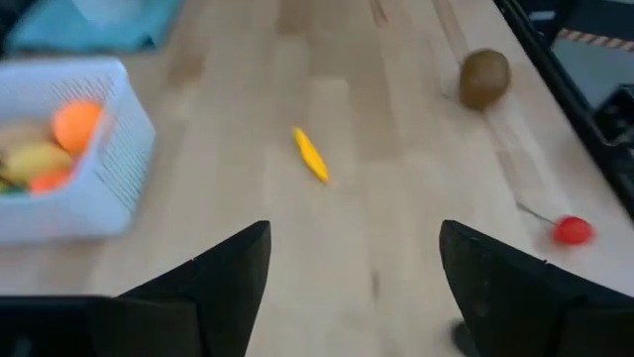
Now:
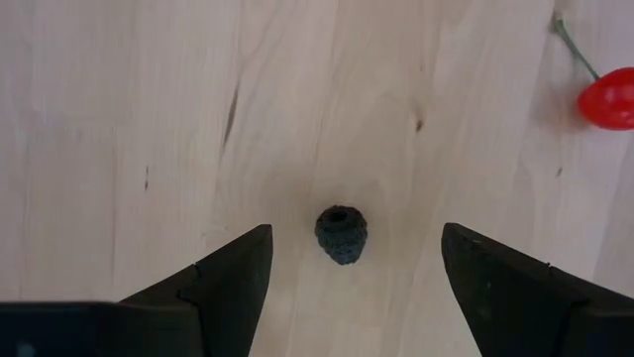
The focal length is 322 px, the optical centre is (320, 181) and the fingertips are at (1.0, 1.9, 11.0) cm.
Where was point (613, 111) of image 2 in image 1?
[571, 236]
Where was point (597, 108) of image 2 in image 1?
[563, 236]
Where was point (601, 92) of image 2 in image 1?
[561, 229]
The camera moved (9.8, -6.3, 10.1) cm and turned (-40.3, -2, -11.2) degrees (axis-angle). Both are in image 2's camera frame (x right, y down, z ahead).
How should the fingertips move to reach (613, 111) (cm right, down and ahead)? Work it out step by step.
In image 1: (571, 236)
Lens distortion: small
Without the rotation = (571, 236) rotated by (40.3, 2, 11.2) degrees = (619, 51)
Disparity in y = 51 - 111 = -60 px
Pixels from centre = 51 - 181 = -130 px
Depth = (focal length × move down - pixels from centre × move ahead) / disparity = (322 × (-6.3) - (-130) × 10.1) / (-60) = (-2028.6 - (-1313)) / (-60) = -715.6 / (-60) = 11.9 cm
Right of the camera ≈ 11.0 cm
Down from the camera ≈ -2.6 cm
From the fingertips = (right, down, depth) - fingertips = (11.0, -2.6, 11.9) - (1.0, 1.9, 11.0) = (10.0, -4.5, 0.9) cm
Would the fingertips close on that exact spot? no
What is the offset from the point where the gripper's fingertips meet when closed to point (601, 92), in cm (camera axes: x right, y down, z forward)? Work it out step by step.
In image 1: (561, 229)
Lens distortion: small
Without the rotation = (561, 229) rotated by (40.3, 2, 11.2) degrees = (614, 41)
Disparity in y = 41 - 92 = -51 px
Pixels from centre = 41 - 181 = -140 px
Depth = (focal length × move down - pixels from centre × move ahead) / disparity = (322 × (-6.3) - (-140) × 10.1) / (-51) = (-2028.6 - (-1414)) / (-51) = -614.6 / (-51) = 12.1 cm
Right of the camera ≈ 10.7 cm
Down from the camera ≈ -3.4 cm
From the fingertips = (right, down, depth) - fingertips = (10.7, -3.4, 12.1) - (1.0, 1.9, 11.0) = (9.7, -5.3, 1.1) cm
Would the fingertips close on that exact spot? no
